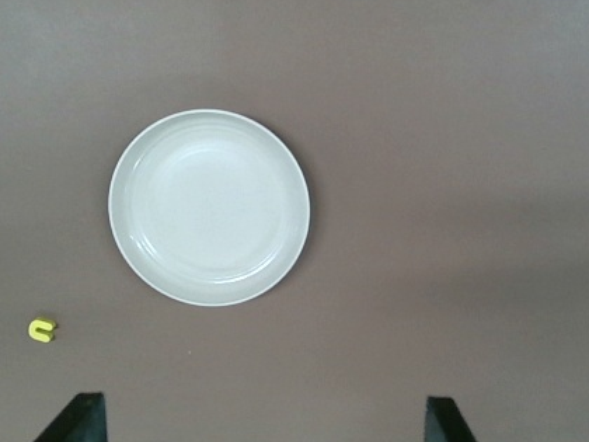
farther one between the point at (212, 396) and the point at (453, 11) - The point at (212, 396).
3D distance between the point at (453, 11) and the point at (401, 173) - 0.163 metres.
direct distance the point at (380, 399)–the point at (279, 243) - 0.215 metres.
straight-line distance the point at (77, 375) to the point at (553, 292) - 0.529 metres.
